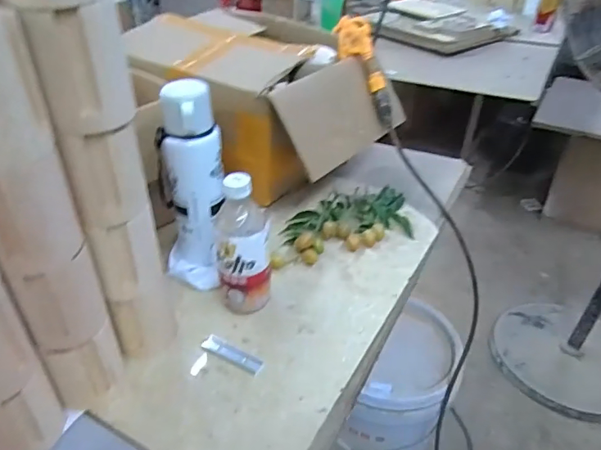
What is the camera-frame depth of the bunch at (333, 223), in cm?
78.2
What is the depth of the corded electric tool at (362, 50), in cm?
83.9
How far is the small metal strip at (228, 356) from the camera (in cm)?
60.1
